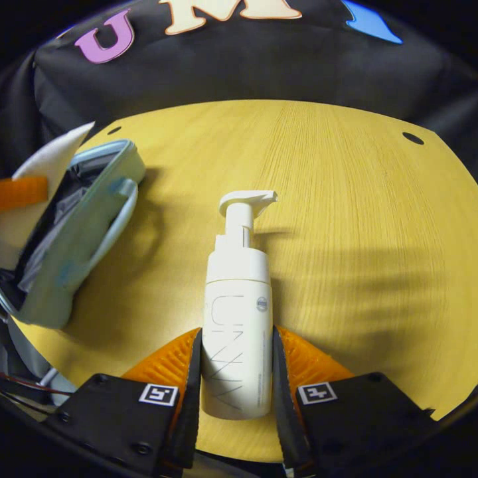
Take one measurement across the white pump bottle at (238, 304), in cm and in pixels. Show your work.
Physical size ~ 4.2 cm
Edges: (203, 304), (271, 305)
Size in the image = sqrt((271 - 203)**2 + (305 - 304)**2) = 68 px
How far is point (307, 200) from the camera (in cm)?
25.8
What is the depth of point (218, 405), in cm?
9.0
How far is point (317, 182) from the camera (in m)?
0.27
